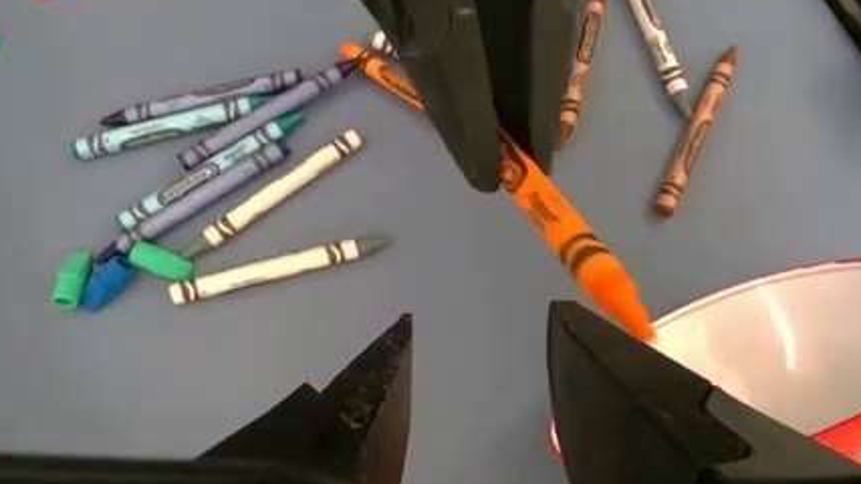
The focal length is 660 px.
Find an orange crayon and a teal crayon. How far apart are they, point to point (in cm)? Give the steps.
Orange crayon: at (585, 255), depth: about 12.6 cm
Teal crayon: at (124, 138), depth: about 28.3 cm
Difference across the image: about 16.3 cm
Depth difference = 28.3 - 12.6 = 15.7 cm
Distance = sqrt(difference across the image^2 + depth difference^2) = sqrt(16.3^2 + 15.7^2) = 22.6 cm
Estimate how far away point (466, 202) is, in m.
0.28
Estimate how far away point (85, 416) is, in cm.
25.2
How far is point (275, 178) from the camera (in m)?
0.28
